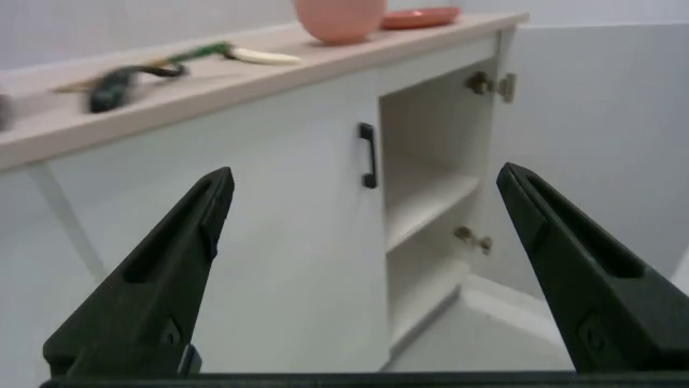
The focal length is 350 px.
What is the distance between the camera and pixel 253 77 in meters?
0.386

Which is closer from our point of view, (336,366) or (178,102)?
(178,102)

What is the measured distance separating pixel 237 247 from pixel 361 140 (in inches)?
9.07

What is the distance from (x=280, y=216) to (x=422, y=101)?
0.582m

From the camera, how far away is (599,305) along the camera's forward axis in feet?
0.265

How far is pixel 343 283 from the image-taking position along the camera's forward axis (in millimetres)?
600

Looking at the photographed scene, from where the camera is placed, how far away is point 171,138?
0.341 metres

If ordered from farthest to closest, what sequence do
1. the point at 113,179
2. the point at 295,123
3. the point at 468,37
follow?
the point at 468,37 > the point at 295,123 > the point at 113,179

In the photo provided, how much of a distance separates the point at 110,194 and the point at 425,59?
0.471 meters

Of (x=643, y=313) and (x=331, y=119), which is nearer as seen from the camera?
(x=643, y=313)

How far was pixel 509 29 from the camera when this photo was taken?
693 mm

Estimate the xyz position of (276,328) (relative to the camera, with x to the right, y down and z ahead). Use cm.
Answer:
(-10.0, 19.1, 52.5)

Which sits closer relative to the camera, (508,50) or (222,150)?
(222,150)

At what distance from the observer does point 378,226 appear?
0.615 m

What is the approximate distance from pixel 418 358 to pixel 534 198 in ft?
2.977

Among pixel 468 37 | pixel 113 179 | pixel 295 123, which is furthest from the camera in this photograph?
pixel 468 37

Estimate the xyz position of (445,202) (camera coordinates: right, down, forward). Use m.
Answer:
(0.230, 0.006, 0.794)

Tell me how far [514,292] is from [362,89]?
873 millimetres

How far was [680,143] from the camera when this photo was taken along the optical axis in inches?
23.69

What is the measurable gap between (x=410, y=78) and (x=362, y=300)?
39.6 centimetres

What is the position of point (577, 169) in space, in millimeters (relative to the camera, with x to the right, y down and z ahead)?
(485, -62, 723)

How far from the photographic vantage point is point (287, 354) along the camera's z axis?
56.1 centimetres

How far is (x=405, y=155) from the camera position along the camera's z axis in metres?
1.007
